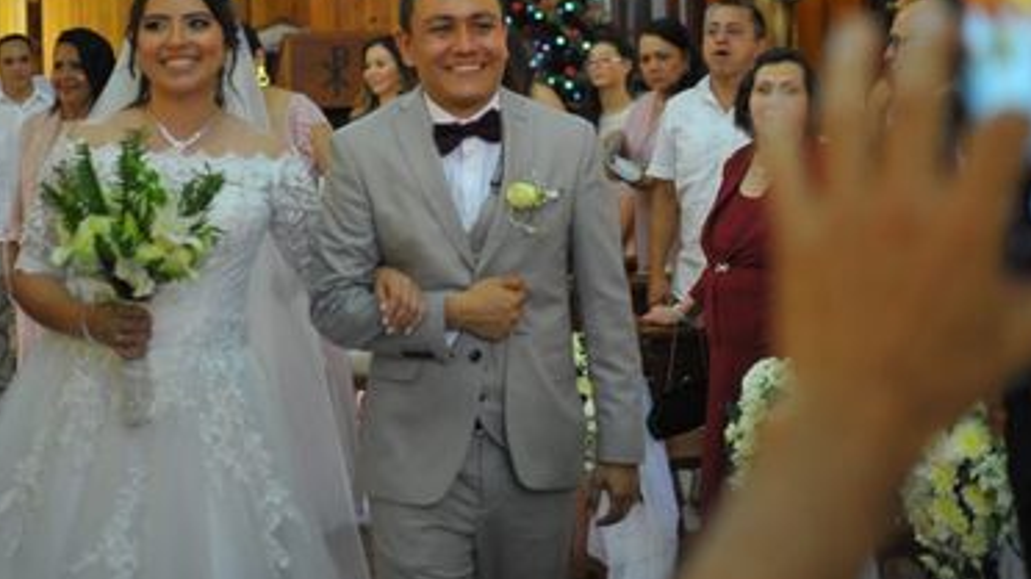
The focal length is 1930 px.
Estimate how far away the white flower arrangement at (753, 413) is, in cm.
445.3
